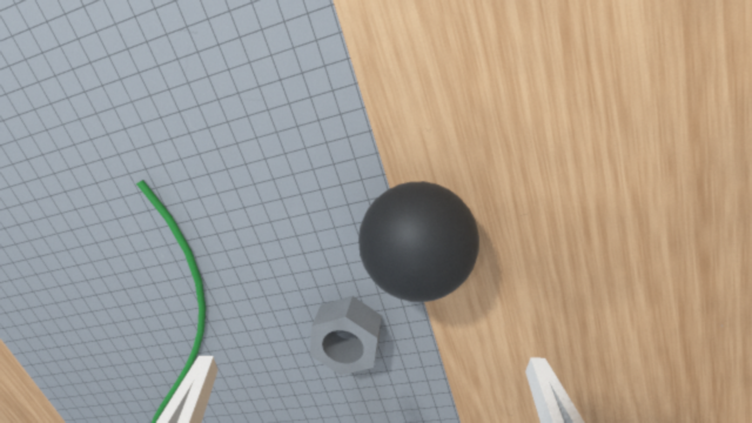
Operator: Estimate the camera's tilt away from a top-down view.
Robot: 26°
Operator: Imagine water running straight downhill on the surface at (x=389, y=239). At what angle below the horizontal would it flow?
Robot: 37°
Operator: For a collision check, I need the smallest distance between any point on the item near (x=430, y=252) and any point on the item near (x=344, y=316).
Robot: 40 millimetres
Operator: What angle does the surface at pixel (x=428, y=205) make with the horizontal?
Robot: 63°
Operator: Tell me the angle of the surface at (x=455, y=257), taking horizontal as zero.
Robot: 38°
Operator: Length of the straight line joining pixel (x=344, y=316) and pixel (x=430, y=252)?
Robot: 86 millimetres
